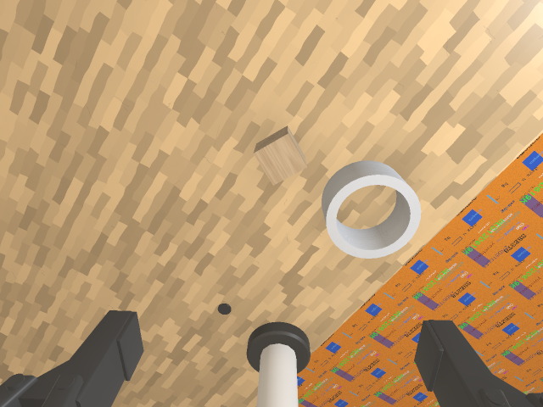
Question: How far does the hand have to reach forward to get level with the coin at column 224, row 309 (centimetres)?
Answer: Roughly 27.1 centimetres.

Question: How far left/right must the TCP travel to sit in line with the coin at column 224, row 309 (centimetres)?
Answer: 7.6 centimetres to the left.

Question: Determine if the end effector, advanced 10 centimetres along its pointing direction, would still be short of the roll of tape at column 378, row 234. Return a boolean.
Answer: True

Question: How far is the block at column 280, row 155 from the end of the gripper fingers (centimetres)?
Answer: Roughly 22.9 centimetres.

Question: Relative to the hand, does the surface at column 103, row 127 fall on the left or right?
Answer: Left.

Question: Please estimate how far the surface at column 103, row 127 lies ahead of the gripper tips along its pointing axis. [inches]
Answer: Roughly 10.5 inches.

